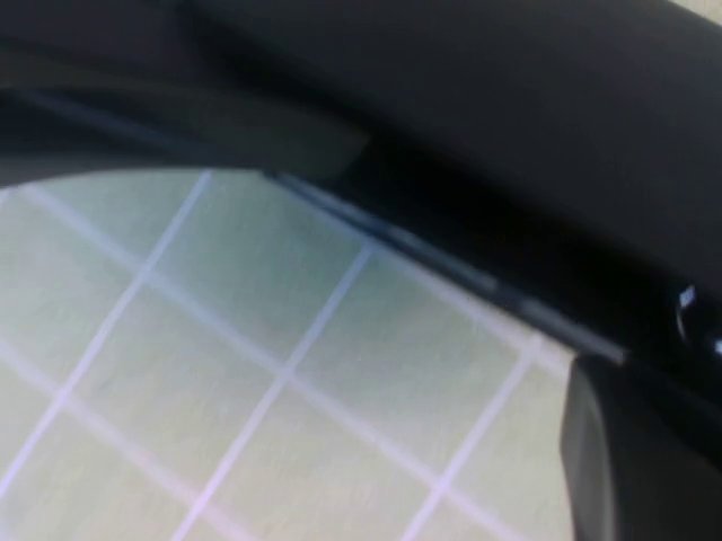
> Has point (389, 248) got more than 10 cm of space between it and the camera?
yes
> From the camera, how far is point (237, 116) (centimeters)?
11.8 cm.
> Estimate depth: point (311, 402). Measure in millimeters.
The camera is 177 mm from point (311, 402).
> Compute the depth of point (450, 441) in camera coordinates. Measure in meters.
Roughly 0.173 m from the viewpoint.
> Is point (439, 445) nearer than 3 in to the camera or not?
no
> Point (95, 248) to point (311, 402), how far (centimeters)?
Close to 7.3 cm.
